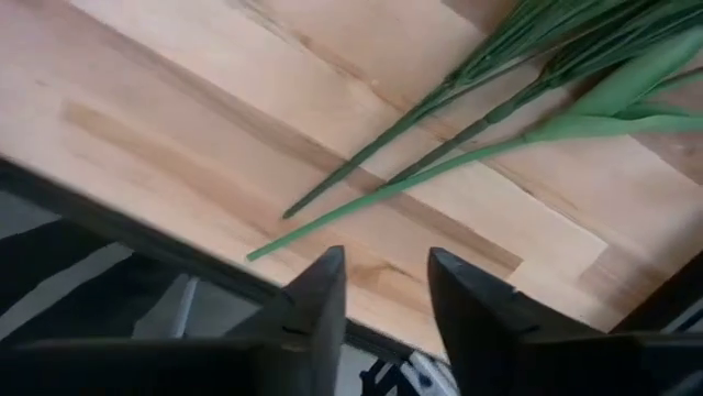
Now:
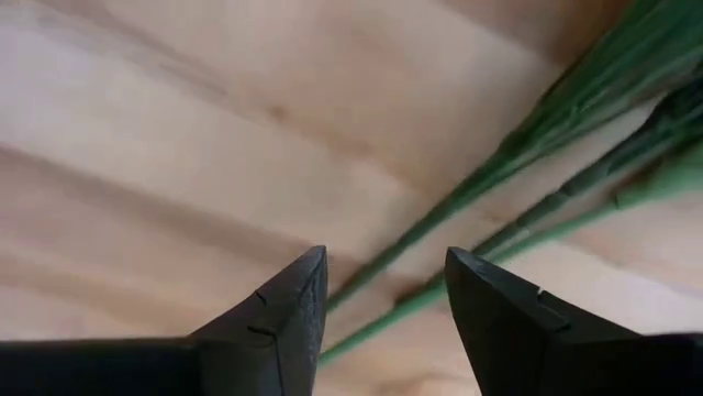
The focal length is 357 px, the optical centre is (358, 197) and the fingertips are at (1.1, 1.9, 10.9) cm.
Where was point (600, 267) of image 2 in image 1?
[515, 191]
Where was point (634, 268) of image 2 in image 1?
[539, 195]
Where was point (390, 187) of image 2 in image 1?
[370, 102]
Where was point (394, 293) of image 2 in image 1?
[362, 186]
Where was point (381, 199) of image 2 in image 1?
[363, 112]
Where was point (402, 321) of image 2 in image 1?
[362, 211]
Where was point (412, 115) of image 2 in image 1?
[389, 53]
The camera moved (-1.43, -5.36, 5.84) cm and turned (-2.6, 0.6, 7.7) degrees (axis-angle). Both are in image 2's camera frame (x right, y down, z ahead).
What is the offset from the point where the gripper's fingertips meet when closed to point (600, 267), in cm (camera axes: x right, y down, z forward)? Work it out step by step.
In image 1: (515, 191)
Lens distortion: small
With the camera's turn undone = (515, 191) rotated by (2.6, -0.6, -7.7) degrees = (508, 154)
Parallax in y = 154 - 267 = -113 px
Pixels from centre = 154 - 197 = -43 px
Depth = (focal length * move down - pixels from centre * move ahead) / parallax = (357 * (-5.36) - (-43) * 5.84) / (-113) = (-1913.52 - (-251.12)) / (-113) = -1662.4 / (-113) = 14.7 cm
Right of the camera = (x - centre x) * depth / focal length = (600 - 358) * 14.7 / 357 = 10.0 cm
Down from the camera = (y - centre y) * depth / focal length = (267 - 197) * 14.7 / 357 = 2.9 cm
From the fingertips = (right, down, depth) - fingertips = (10.0, 2.9, 14.7) - (1.1, 1.9, 10.9) = (8.9, 1.0, 3.8) cm
Would closing now pinch that exact spot? no
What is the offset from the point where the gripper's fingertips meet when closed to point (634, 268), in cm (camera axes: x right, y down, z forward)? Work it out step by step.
In image 1: (539, 195)
Lens distortion: small
With the camera's turn undone = (539, 195) rotated by (2.6, -0.6, -7.7) degrees = (532, 155)
Parallax in y = 155 - 268 = -113 px
Pixels from centre = 155 - 197 = -42 px
Depth = (focal length * move down - pixels from centre * move ahead) / parallax = (357 * (-5.36) - (-42) * 5.84) / (-113) = (-1913.52 - (-245.28)) / (-113) = -1668.24 / (-113) = 14.8 cm
Right of the camera ~ 11.6 cm
Down from the camera ~ 3.0 cm
From the fingertips = (right, down, depth) - fingertips = (11.6, 3.0, 14.8) - (1.1, 1.9, 10.9) = (10.5, 1.1, 3.9) cm
Would closing now pinch that exact spot? no
